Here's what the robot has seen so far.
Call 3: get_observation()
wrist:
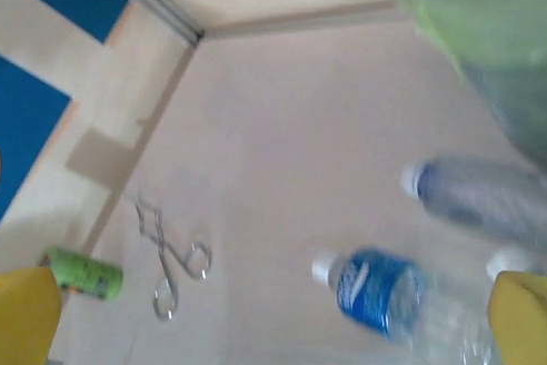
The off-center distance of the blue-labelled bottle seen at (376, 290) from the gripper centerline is 79 mm right.
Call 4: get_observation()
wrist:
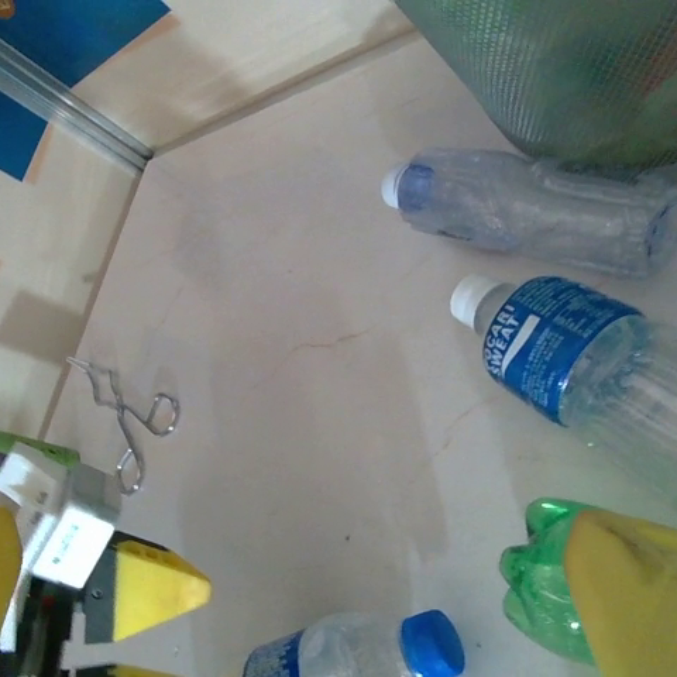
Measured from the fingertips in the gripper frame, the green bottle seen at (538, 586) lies 98 mm right, 114 mm down and 83 mm forward.
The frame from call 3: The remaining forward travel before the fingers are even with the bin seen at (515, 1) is 96 mm.
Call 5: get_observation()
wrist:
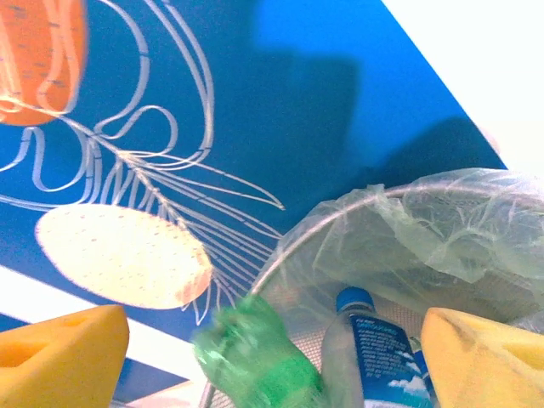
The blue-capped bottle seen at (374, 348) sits 135 mm from the gripper's fingertips.
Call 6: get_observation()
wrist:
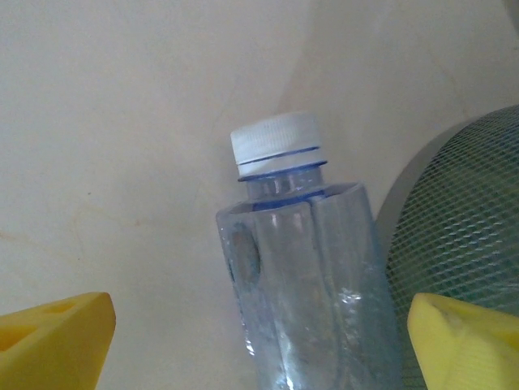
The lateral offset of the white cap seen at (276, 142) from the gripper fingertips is 4 mm right.
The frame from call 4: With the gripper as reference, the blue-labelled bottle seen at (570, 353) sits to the right.
